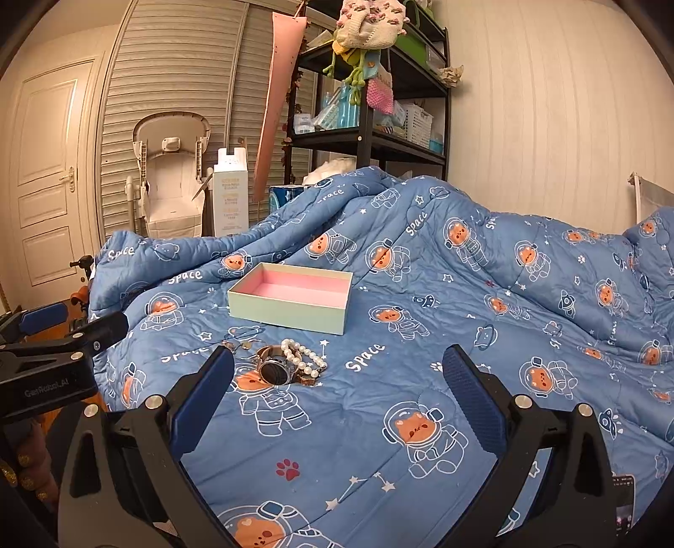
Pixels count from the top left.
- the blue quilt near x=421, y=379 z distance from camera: 31 centimetres
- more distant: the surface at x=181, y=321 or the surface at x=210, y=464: the surface at x=181, y=321
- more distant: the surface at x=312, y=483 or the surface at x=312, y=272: the surface at x=312, y=272
